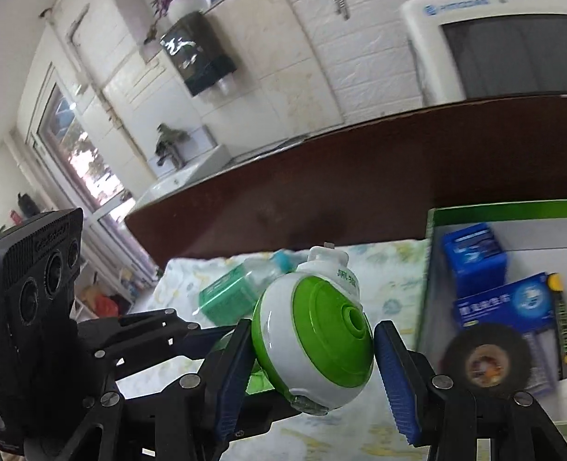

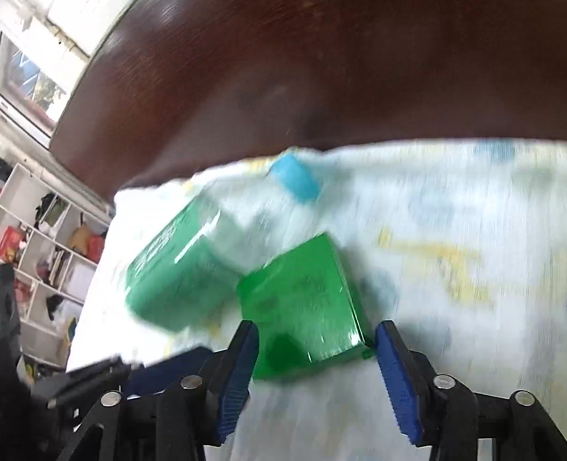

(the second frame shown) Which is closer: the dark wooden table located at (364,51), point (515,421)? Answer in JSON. {"estimate": "point (515,421)"}
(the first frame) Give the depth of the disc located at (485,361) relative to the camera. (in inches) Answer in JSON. {"estimate_in": 6.1}
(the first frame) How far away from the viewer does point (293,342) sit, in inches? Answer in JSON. {"estimate_in": 3.5}
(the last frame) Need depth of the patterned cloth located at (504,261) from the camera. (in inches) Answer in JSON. {"estimate_in": 4.0}
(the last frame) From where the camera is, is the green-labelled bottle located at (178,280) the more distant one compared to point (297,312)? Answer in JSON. {"estimate": true}
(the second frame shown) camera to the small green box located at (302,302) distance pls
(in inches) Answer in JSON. {"estimate_in": 5.0}
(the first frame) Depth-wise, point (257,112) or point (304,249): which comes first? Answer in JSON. {"estimate": "point (304,249)"}
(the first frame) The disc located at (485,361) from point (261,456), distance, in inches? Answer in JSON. {"estimate_in": 8.8}
